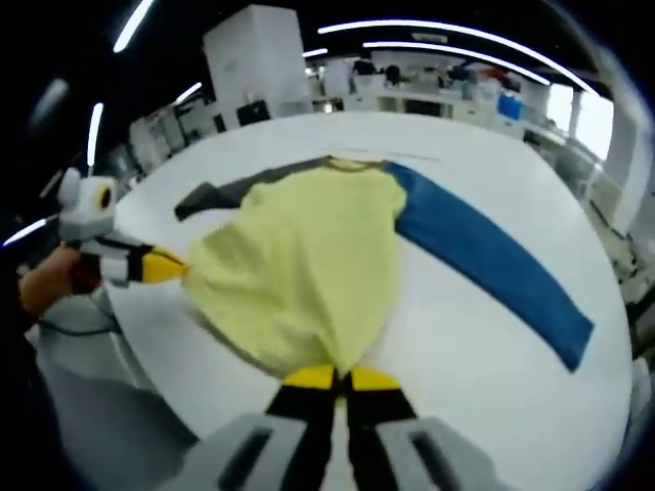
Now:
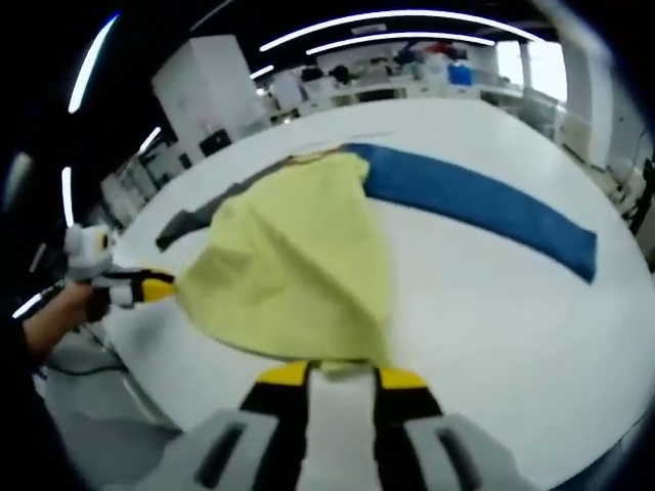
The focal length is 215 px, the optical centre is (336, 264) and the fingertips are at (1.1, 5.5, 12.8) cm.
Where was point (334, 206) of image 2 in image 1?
[360, 229]
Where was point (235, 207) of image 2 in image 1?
[266, 197]
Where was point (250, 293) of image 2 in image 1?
[257, 296]
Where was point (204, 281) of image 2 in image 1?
[215, 271]
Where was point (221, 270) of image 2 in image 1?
[235, 264]
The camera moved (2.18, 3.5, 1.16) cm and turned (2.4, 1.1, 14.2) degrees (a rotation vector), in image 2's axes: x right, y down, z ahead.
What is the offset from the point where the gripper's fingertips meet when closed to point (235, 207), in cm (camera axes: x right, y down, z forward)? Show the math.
Same point in image 1: (266, 197)
Lens distortion: too large to triangulate
Depth by eye ≈ 24.9 cm
Right of the camera ≈ -13.1 cm
Down from the camera ≈ -7.4 cm
Offset = (right, down, depth) − fingertips = (-13.1, -7.4, 24.9) − (1.1, 5.5, 12.8) = (-14.2, -12.9, 12.1) cm
Would the fingertips close on that exact spot? no
